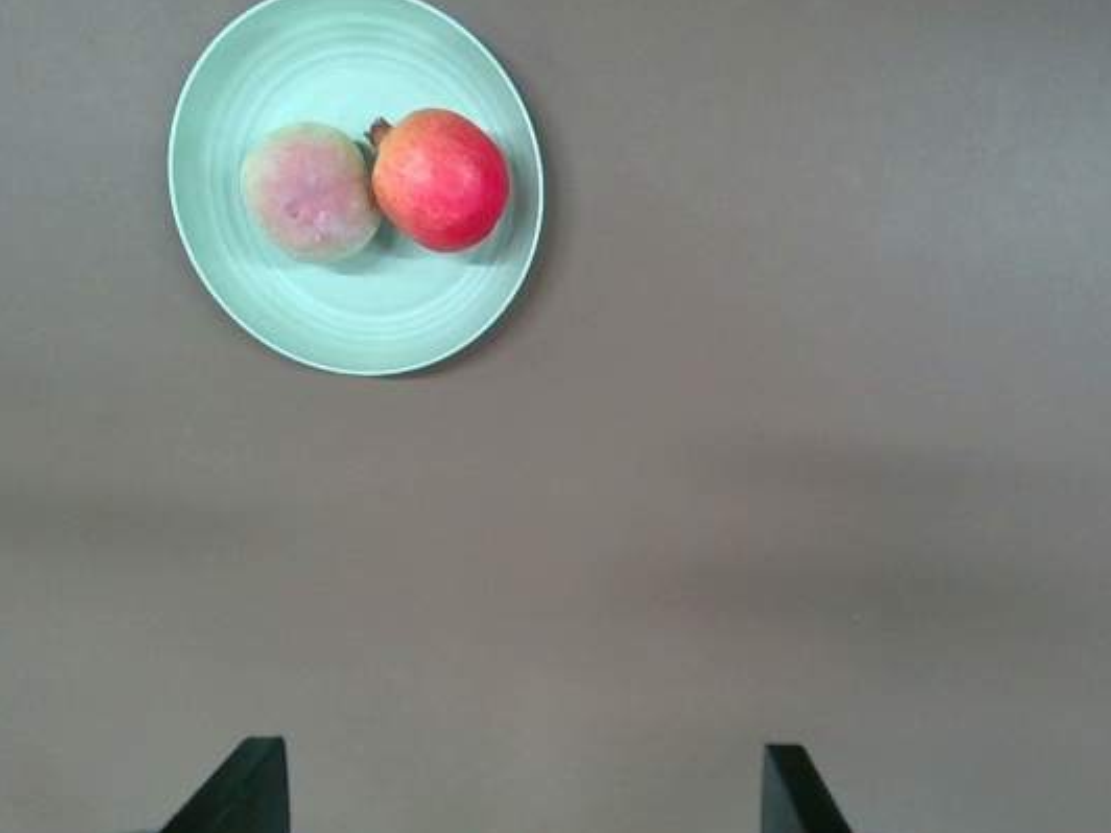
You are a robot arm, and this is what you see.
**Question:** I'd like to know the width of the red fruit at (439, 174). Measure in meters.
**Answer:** 0.075 m

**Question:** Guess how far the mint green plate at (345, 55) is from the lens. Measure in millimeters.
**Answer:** 487 mm

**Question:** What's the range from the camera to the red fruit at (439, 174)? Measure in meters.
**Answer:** 0.441 m

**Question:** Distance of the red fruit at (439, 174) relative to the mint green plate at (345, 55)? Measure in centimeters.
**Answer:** 12.0 cm

